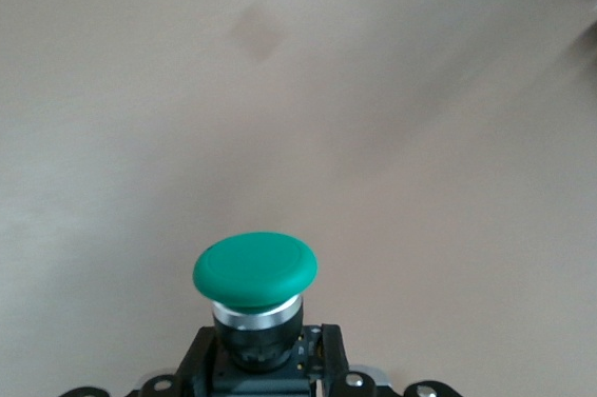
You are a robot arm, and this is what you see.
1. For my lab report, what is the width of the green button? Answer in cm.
3.7
